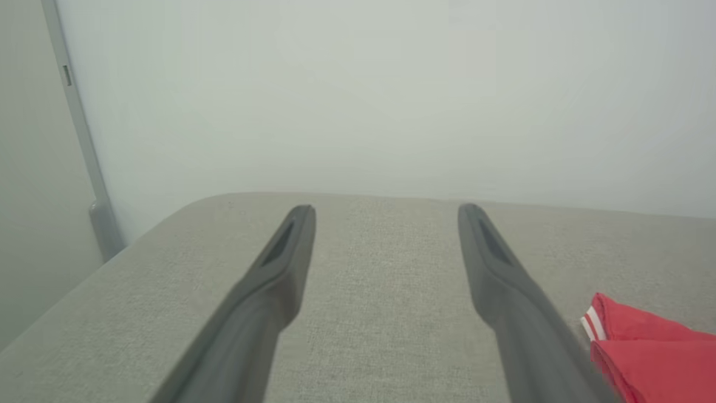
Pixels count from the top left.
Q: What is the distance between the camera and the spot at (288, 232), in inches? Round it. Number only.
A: 4
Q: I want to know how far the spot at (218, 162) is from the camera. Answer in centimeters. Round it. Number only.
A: 77
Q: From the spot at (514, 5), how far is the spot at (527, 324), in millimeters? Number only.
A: 633
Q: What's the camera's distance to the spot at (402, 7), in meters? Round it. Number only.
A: 0.58
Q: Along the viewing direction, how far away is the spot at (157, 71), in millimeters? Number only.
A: 705
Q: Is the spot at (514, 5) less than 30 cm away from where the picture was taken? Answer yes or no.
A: No.
